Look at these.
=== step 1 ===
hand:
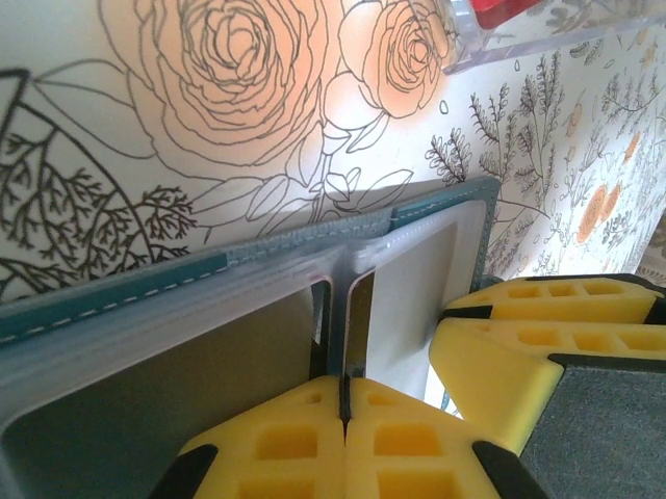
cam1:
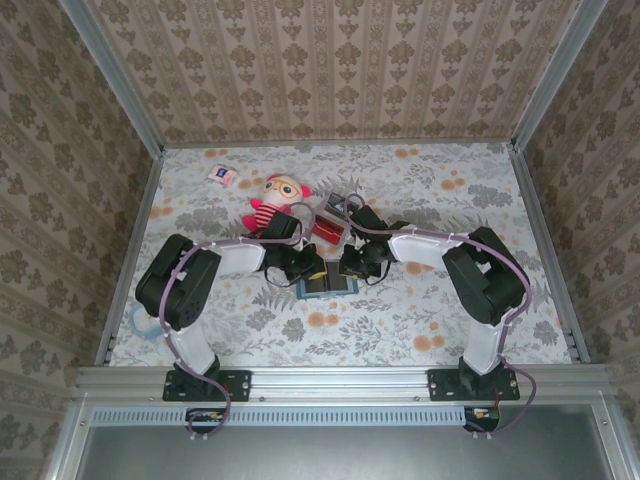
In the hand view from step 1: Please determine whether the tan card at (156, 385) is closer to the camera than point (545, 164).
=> yes
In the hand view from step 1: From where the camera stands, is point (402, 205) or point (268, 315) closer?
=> point (268, 315)
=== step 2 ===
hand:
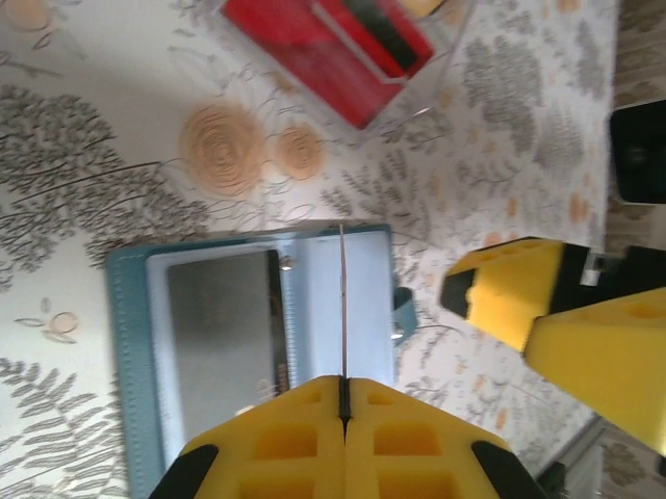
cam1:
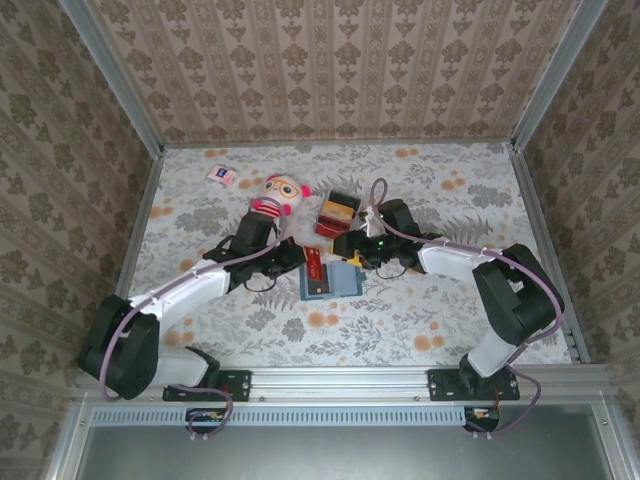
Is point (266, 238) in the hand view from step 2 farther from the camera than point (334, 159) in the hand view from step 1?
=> yes
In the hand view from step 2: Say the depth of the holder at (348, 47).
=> about 0.176 meters
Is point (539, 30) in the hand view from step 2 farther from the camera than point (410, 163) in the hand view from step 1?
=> yes
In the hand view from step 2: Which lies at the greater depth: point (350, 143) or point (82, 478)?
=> point (350, 143)
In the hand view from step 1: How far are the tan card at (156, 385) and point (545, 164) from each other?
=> about 0.165 meters
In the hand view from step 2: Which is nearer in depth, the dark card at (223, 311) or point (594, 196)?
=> the dark card at (223, 311)
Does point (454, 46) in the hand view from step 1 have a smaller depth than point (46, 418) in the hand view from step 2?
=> yes
